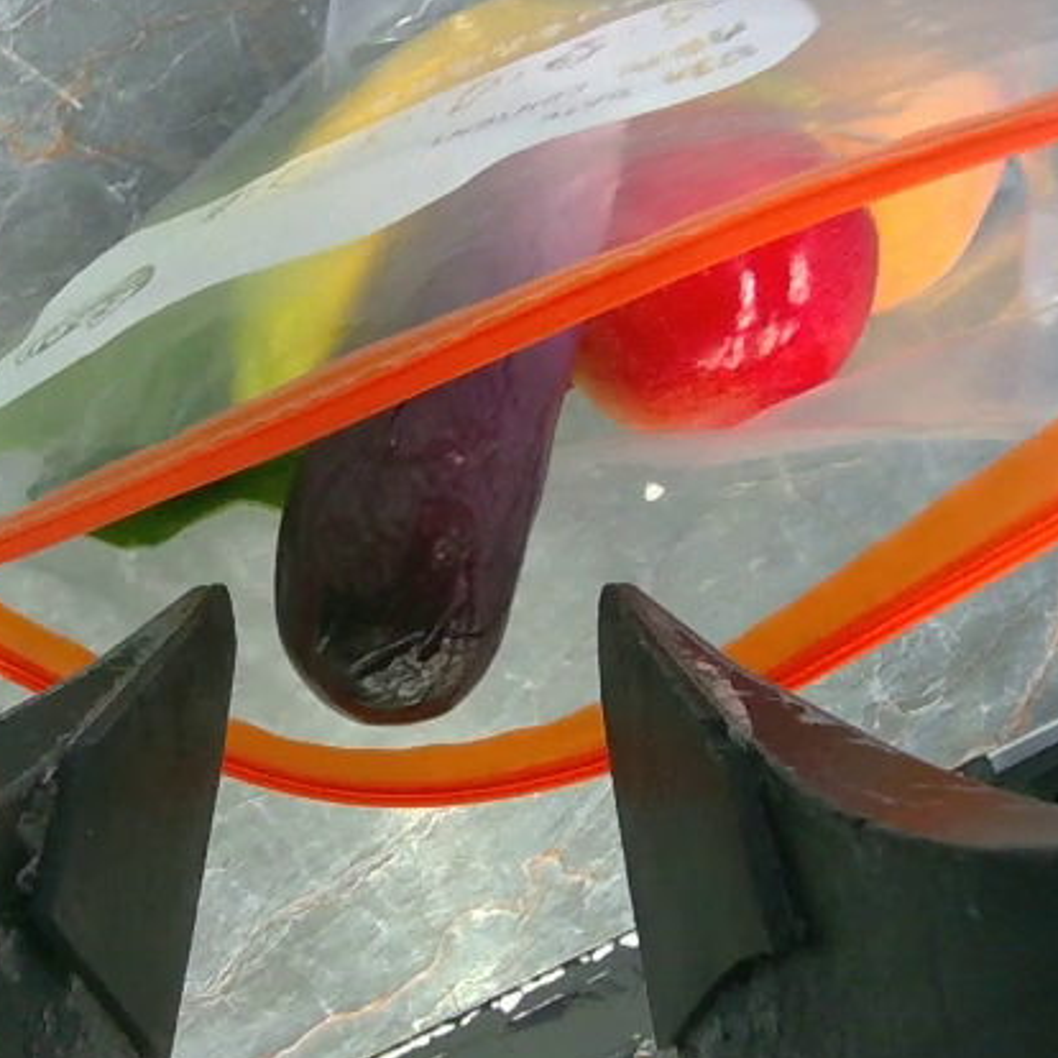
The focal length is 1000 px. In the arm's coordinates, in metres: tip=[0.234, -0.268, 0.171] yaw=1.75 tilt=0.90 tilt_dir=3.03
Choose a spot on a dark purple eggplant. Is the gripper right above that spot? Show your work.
Dark purple eggplant: pixel (415, 504)
Going straight down, the gripper lands at: (390, 598)
Gap right in the picture ≈ 0.005 m
Gap up in the picture ≈ 0.014 m
Picture right, in the arm's axes = (cos(yaw), sin(yaw)) = (cos(1.75), sin(1.75)) = (-0.178, 0.984)
Picture up, in the arm's axes = (-sin(yaw), cos(yaw)) = (-0.984, -0.178)
Move = gap right * picture right + gap up * picture up = 0.005 * (-0.178, 0.984) + 0.014 * (-0.984, -0.178) = (-0.015, 0.002) m
New position = tip + move = (0.234, -0.268) + (-0.015, 0.002) = (0.219, -0.266) m
Length of the move = sqrt((-0.015)^2 + 0.002^2) = 0.015 m
Lined up (within 0.02 m)? 0.015 < 0.02, so yes
